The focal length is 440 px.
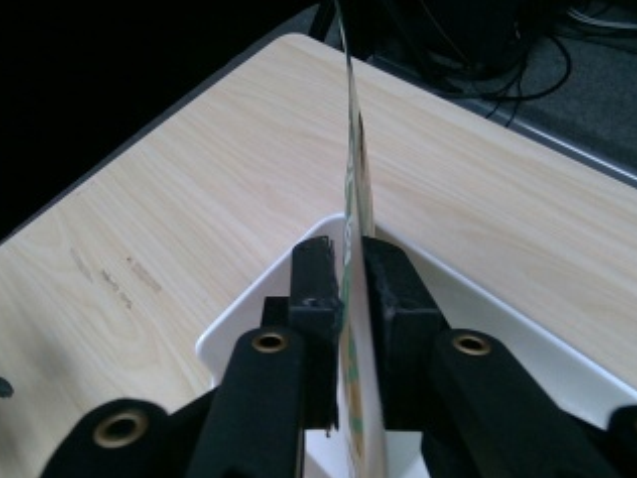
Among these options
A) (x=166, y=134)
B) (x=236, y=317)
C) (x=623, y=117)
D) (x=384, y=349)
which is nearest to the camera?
(x=384, y=349)

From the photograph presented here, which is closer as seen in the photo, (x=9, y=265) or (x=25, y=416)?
(x=25, y=416)

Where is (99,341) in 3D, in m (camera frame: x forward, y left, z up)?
(0.339, 0.174, -0.082)

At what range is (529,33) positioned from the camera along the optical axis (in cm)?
130.1

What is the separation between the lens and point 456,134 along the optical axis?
1.308ft

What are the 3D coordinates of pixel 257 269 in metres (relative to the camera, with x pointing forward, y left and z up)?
(0.353, 0.050, -0.024)

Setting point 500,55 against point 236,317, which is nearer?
point 236,317

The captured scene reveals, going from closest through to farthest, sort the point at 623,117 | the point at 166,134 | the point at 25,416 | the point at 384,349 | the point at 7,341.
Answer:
the point at 384,349 → the point at 25,416 → the point at 7,341 → the point at 166,134 → the point at 623,117

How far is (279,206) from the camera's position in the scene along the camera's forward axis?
15.06 inches

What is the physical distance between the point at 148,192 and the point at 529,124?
1.140 meters

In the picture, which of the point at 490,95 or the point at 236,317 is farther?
the point at 490,95

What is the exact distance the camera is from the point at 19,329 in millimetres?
355

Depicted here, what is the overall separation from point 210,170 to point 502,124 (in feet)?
3.471

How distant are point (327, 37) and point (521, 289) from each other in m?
1.236

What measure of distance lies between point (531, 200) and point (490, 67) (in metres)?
1.112

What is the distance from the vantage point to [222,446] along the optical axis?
49mm

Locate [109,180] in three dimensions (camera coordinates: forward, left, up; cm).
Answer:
(42.6, 20.8, 5.8)

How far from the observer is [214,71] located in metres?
1.276

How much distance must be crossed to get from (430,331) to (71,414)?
0.332 metres

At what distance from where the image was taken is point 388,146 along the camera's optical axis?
0.402 metres

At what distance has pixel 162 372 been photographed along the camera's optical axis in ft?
1.050

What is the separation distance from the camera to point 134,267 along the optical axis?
1.214 ft
